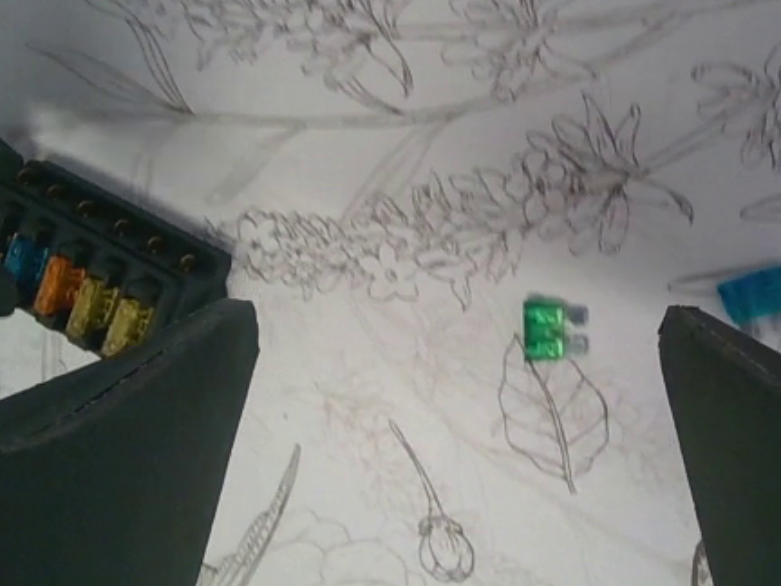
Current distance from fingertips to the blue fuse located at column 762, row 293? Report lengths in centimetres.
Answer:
10.2
